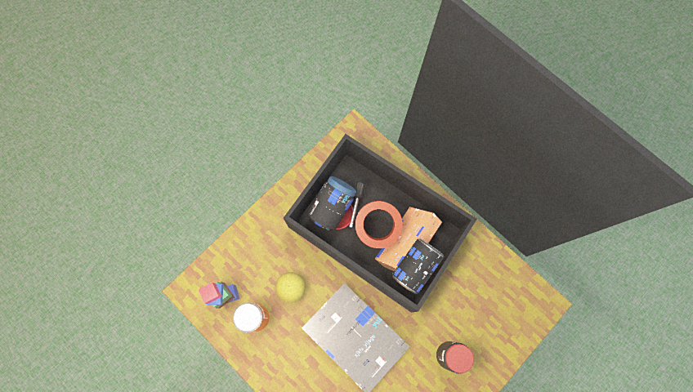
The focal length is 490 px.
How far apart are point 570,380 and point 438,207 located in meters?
1.334

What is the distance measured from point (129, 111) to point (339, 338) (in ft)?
5.677

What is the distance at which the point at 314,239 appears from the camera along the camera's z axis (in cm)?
114.9

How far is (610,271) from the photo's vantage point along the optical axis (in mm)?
2188

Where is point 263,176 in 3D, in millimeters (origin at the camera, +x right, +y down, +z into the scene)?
(-387, -90, 2282)

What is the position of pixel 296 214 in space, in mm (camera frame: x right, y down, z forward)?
(-125, 46, 1213)

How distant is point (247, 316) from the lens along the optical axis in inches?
43.22

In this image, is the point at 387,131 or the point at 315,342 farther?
the point at 387,131

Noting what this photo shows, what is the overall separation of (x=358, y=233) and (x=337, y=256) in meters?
0.081

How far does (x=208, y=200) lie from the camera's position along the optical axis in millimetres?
2251

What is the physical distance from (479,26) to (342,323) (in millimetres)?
837

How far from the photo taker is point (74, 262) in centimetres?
217.3

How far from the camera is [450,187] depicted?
225.6 cm

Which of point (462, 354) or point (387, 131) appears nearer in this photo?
point (462, 354)

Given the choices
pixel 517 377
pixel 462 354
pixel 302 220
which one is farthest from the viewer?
pixel 517 377

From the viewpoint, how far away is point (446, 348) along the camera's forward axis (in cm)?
111.2

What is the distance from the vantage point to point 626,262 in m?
2.199
